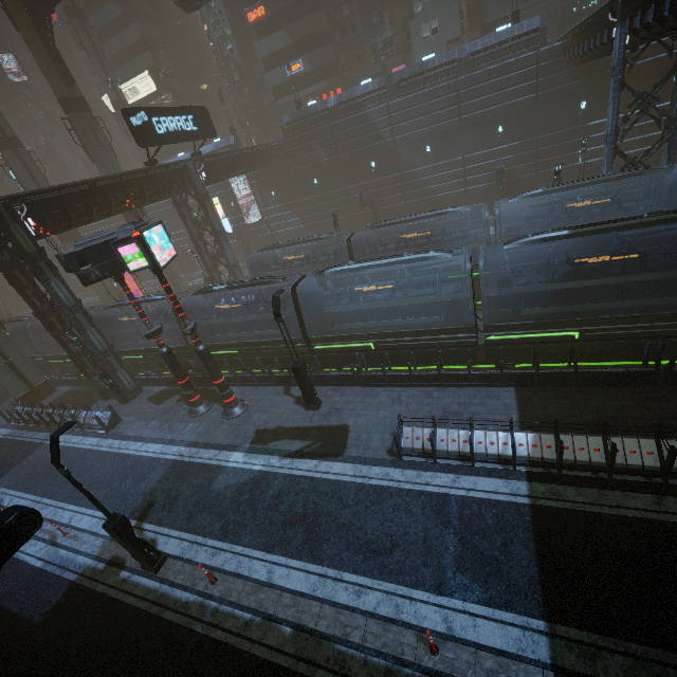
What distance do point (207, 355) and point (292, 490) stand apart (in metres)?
7.28

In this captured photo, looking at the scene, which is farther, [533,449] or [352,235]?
[352,235]

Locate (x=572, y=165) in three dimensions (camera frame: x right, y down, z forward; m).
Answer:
(20.26, -14.95, 29.27)

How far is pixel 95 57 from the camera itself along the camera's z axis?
40469mm

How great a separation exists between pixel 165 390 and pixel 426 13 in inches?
1793

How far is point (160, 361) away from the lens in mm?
22953

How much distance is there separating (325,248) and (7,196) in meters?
29.2

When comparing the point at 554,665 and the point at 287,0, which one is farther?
the point at 287,0

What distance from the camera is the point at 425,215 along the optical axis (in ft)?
65.0

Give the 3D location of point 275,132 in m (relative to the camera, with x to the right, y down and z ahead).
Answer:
(-8.91, -29.14, 47.94)

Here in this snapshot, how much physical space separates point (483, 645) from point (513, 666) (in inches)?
23.9

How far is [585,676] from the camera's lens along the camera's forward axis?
663 centimetres

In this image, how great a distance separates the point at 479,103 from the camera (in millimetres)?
28969

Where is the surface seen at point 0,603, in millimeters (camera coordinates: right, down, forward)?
(-11560, 9064, 11578)

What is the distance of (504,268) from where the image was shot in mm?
18969

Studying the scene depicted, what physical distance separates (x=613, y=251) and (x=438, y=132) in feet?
79.0

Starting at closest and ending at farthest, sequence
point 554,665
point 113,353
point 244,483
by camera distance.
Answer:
point 554,665 < point 244,483 < point 113,353

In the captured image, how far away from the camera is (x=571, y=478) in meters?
9.88

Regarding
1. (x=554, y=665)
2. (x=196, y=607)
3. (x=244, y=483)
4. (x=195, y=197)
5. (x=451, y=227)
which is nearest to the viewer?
(x=554, y=665)

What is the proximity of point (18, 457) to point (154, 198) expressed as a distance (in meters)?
18.1

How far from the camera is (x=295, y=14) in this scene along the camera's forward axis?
37.6 meters

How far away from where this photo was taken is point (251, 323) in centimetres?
2122

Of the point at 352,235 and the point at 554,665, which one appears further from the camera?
the point at 352,235
